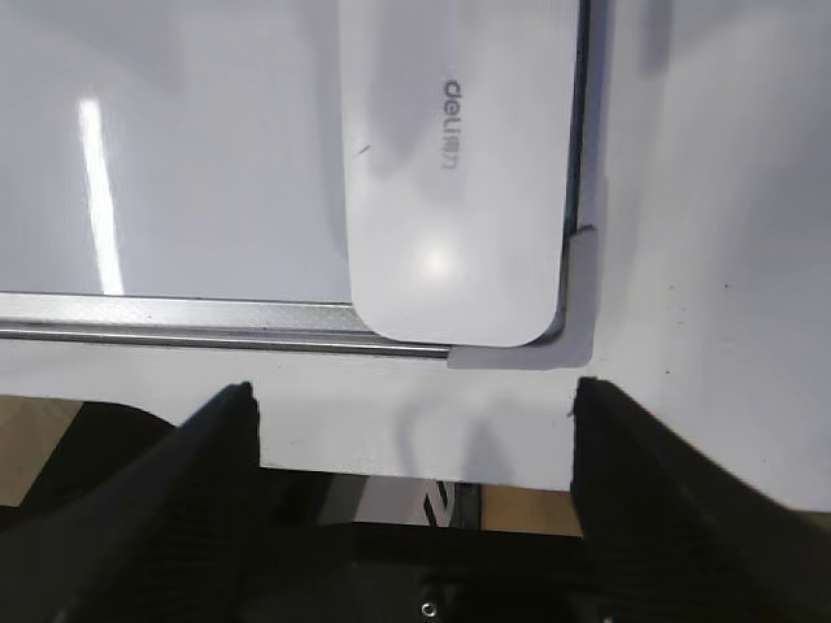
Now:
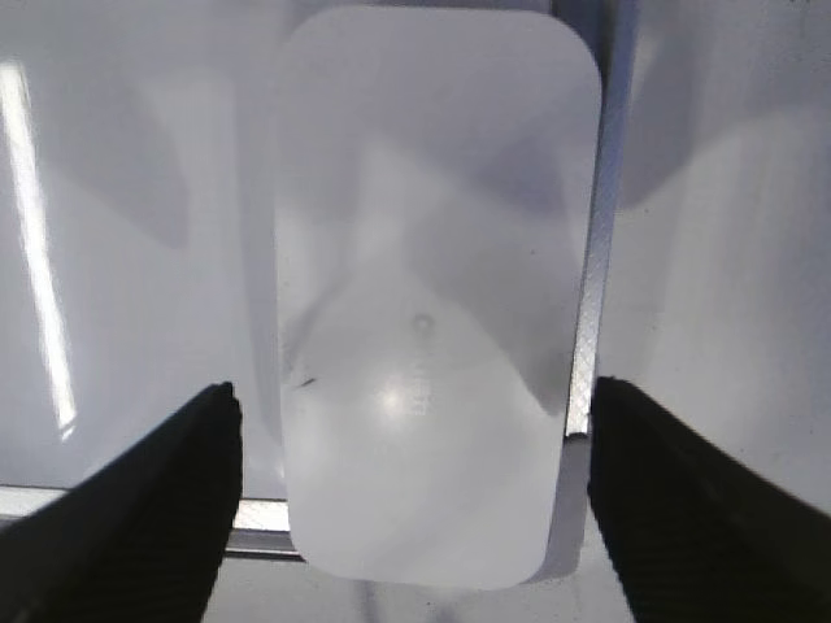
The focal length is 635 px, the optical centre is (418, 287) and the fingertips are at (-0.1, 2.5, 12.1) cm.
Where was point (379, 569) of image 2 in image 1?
[421, 324]
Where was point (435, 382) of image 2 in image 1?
[462, 141]
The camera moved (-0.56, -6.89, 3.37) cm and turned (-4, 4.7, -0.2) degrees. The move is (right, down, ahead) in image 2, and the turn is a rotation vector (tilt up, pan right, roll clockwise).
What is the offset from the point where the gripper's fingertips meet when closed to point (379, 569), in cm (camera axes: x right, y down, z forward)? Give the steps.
In image 1: (421, 324)
Lens distortion: small
With the camera's turn undone = (421, 324) rotated by (4, -4.7, 0.2) degrees = (369, 280)
Disparity in y = 280 - 569 = -289 px
Pixels from centre = 280 - 287 = -7 px
Depth = (focal length * move down - pixels from centre * move ahead) / disparity = (635 * (-6.89) - (-7) * 3.37) / (-289) = (-4375.15 - (-23.59)) / (-289) = -4351.56 / (-289) = 15.1 cm
Right of the camera = (x - centre x) * depth / focal length = (379 - 418) * 15.1 / 635 = -0.9 cm
Down from the camera = (y - centre y) * depth / focal length = (569 - 287) * 15.1 / 635 = 6.7 cm
Offset = (right, down, depth) - fingertips = (-0.9, 6.7, 15.1) - (-0.1, 2.5, 12.1) = (-0.8, 4.2, 3.0) cm
Is that point where the fingertips would close? no
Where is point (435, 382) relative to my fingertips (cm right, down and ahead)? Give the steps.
In image 1: (462, 141)
Lens distortion: small
With the camera's turn undone = (462, 141) rotated by (4, -4.7, 0.2) degrees = (411, 94)
Disparity in y = 94 - 382 = -288 px
Pixels from centre = 94 - 287 = -193 px
Depth = (focal length * move down - pixels from centre * move ahead) / disparity = (635 * (-6.89) - (-193) * 3.37) / (-288) = (-4375.15 - (-650.41)) / (-288) = -3724.74 / (-288) = 12.9 cm
Right of the camera = (x - centre x) * depth / focal length = (435 - 418) * 12.9 / 635 = 0.3 cm
Down from the camera = (y - centre y) * depth / focal length = (382 - 287) * 12.9 / 635 = 1.9 cm
Offset = (right, down, depth) - fingertips = (0.3, 1.9, 12.9) - (-0.1, 2.5, 12.1) = (0.4, -0.6, 0.8) cm
Is that point where the fingertips would close? maybe
